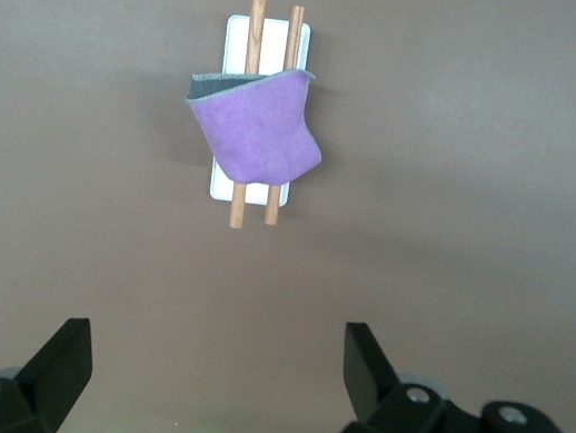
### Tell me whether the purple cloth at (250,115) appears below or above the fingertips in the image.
above

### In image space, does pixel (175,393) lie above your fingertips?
no

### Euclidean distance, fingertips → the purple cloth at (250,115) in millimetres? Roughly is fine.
305

